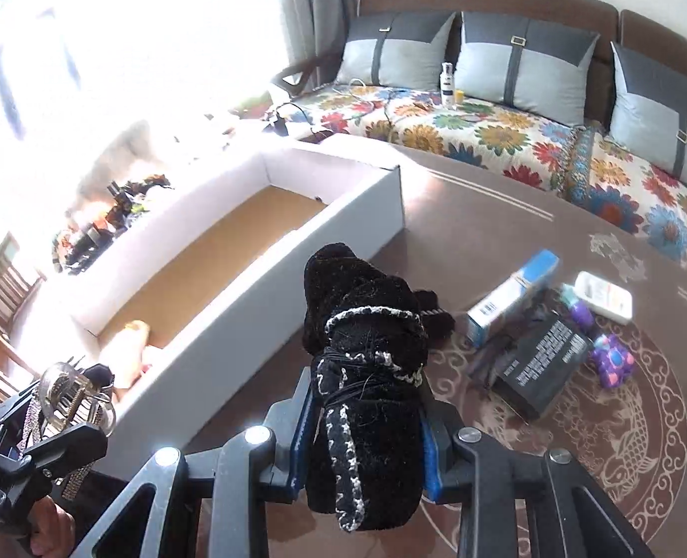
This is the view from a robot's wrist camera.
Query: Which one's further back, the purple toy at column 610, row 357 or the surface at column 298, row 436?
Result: purple toy at column 610, row 357
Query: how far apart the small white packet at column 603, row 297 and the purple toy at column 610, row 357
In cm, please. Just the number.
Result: 8.7
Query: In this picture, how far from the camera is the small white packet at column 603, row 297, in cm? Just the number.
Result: 27.5
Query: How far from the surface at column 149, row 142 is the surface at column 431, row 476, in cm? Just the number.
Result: 107.5
